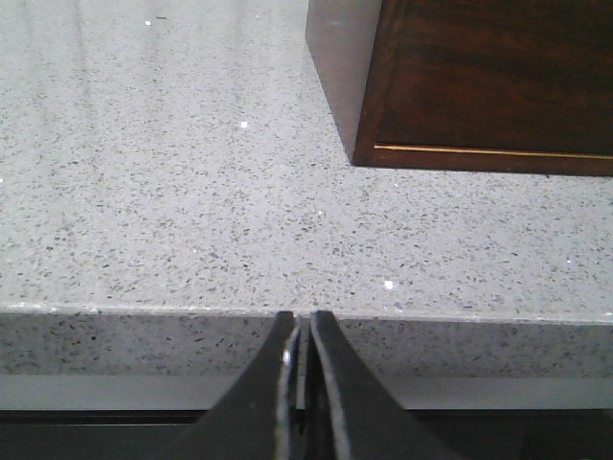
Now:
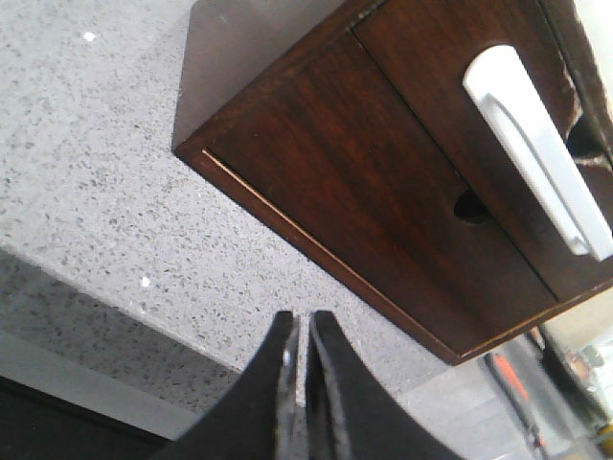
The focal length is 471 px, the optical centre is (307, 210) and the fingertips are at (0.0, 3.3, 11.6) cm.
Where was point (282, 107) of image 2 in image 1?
[414, 60]
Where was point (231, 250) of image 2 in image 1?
[454, 215]
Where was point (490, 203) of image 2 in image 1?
out of view
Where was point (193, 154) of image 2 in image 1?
[370, 155]
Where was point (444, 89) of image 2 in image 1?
out of view
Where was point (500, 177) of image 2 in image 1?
out of view
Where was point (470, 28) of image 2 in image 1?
out of view
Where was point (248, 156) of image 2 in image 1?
[416, 123]
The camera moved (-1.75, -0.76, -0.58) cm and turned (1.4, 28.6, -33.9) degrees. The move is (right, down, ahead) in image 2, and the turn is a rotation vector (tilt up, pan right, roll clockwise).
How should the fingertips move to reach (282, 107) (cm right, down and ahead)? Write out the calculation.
Same point in image 1: (414, 60)
Lens distortion: small
With the camera's turn undone = (414, 60) rotated by (-1.4, -28.6, 33.9) degrees = (249, 91)
Parallax in x = 249 - 282 = -33 px
Pixels from centre = 249 - 307 = -58 px
Depth = (focal length * move right - pixels from centre * move ahead) / parallax = (471 * (-1.75) - (-58) * (-0.58)) / (-33) = (-824.25 - 33.64) / (-33) = -857.89 / (-33) = 26.0 cm
Right of the camera = (x - centre x) * depth / focal length = (282 - 307) * 26.0 / 471 = -1.4 cm
Down from the camera = (y - centre y) * depth / focal length = (107 - 210) * 26.0 / 471 = -5.7 cm
From the fingertips = (right, down, depth) - fingertips = (-1.4, -5.7, 26.0) - (0.0, 3.3, 11.6) = (-1.4, -9.0, 14.4) cm
If I closed now, would that point be between the fingertips? no
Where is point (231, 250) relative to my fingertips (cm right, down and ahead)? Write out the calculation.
Same point in image 1: (454, 215)
Lens distortion: small
With the camera's turn undone = (454, 215) rotated by (-1.4, -28.6, 33.9) degrees = (196, 237)
Parallax in x = 196 - 231 = -35 px
Pixels from centre = 196 - 307 = -111 px
Depth = (focal length * move right - pixels from centre * move ahead) / parallax = (471 * (-1.75) - (-111) * (-0.58)) / (-35) = (-824.25 - 64.38) / (-35) = -888.63 / (-35) = 25.4 cm
Right of the camera = (x - centre x) * depth / focal length = (231 - 307) * 25.4 / 471 = -4.1 cm
Down from the camera = (y - centre y) * depth / focal length = (250 - 210) * 25.4 / 471 = 2.2 cm
From the fingertips = (right, down, depth) - fingertips = (-4.1, 2.2, 25.4) - (0.0, 3.3, 11.6) = (-4.1, -1.1, 13.8) cm
If I closed now, would that point be between the fingertips? no
